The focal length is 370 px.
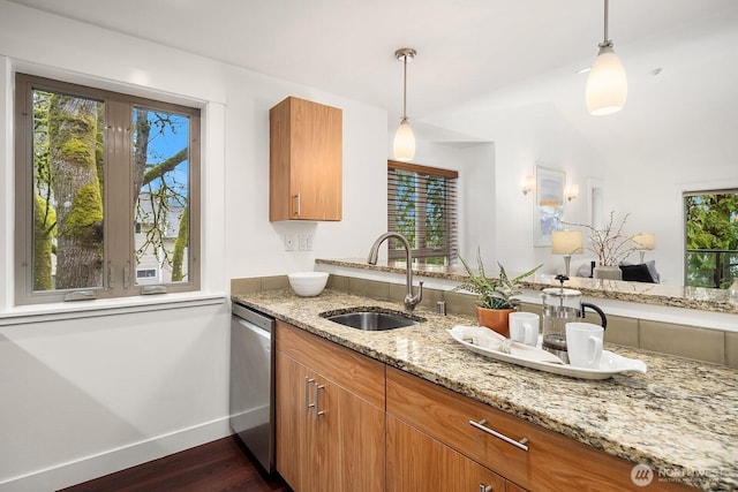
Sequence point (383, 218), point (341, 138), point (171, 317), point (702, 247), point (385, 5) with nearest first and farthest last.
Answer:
1. point (385, 5)
2. point (171, 317)
3. point (341, 138)
4. point (383, 218)
5. point (702, 247)

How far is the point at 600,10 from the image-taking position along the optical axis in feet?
6.15

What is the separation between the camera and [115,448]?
6.57 feet

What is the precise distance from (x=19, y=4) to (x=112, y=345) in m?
1.73

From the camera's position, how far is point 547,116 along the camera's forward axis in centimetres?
514

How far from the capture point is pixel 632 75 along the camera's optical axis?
13.9 feet

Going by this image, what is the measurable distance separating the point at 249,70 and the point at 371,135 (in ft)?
3.59

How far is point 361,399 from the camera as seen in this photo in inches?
50.9

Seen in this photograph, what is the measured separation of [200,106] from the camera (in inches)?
93.7

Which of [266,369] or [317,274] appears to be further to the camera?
[317,274]

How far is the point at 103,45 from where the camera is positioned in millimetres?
1976

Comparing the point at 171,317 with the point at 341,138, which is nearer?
the point at 171,317

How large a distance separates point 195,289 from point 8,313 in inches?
34.0

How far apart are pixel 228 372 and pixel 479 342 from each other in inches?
71.3

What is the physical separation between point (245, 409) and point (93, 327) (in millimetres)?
916

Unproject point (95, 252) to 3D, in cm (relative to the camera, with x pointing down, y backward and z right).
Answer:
(4, -206, -152)

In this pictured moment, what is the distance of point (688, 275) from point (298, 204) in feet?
20.5

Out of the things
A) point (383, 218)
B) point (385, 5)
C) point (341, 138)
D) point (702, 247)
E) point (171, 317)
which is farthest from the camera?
point (702, 247)

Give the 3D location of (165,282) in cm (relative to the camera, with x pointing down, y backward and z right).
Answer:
(23, -231, -127)

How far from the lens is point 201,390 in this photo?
7.52ft

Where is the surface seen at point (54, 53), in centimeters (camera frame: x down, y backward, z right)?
(-95, -183, -155)

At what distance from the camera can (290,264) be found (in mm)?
2682

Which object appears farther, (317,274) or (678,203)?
(678,203)
